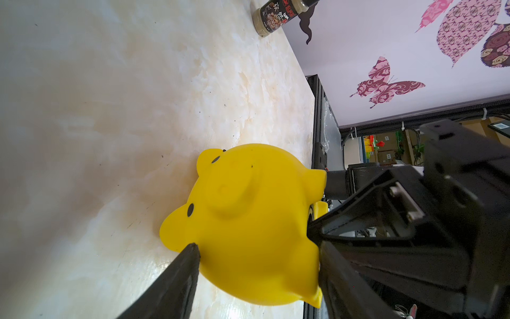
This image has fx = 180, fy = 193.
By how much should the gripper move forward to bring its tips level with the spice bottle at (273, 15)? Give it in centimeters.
26.8 cm in the pointing direction.
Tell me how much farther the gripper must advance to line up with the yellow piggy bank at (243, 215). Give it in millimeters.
Approx. 10 mm.
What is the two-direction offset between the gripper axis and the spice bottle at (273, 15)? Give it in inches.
You'd move 1.0 in to the right and 5.5 in up.
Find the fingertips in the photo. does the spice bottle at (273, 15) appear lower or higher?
In the photo, the spice bottle at (273, 15) appears higher than the fingertips.
